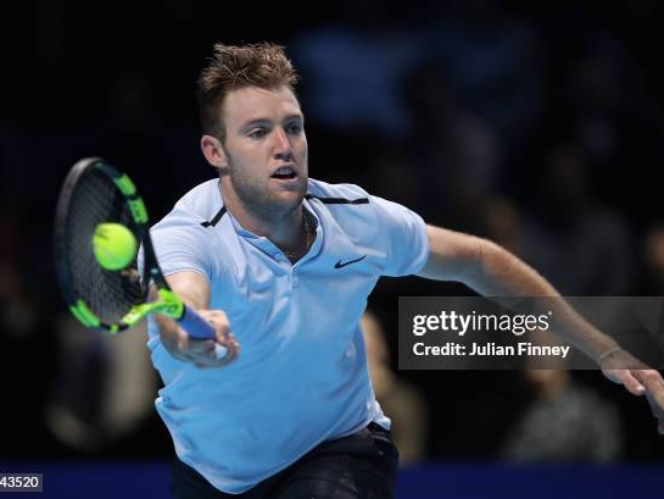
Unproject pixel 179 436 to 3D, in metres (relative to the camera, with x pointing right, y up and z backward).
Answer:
(-0.52, -0.63, -9.52)

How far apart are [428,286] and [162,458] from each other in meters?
1.69

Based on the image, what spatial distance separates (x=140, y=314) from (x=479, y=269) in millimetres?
2749

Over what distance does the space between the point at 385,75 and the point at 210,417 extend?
350 inches

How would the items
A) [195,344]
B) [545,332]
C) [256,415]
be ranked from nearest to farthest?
1. [195,344]
2. [256,415]
3. [545,332]

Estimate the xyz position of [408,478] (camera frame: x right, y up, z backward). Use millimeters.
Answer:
(367, -1095, -13438)

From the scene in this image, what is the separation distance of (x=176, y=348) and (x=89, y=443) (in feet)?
25.9

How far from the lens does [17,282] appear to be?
632 inches

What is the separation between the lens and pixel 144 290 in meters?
8.20

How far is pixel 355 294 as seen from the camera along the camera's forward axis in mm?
9367

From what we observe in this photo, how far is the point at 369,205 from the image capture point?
973 cm

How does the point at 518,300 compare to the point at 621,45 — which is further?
the point at 621,45

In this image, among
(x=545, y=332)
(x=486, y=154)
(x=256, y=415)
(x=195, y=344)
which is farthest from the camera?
(x=486, y=154)

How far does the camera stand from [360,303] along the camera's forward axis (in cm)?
943

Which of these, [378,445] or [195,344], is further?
[378,445]

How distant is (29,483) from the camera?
527 inches

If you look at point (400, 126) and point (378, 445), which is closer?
point (378, 445)

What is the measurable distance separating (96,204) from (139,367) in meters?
7.00

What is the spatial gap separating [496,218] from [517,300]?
16.2ft

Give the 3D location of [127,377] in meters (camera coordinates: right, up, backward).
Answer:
(-1.14, -0.71, -15.66)

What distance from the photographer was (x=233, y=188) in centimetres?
928

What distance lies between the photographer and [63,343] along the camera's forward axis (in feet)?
52.2

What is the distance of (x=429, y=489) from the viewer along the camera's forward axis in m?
13.4
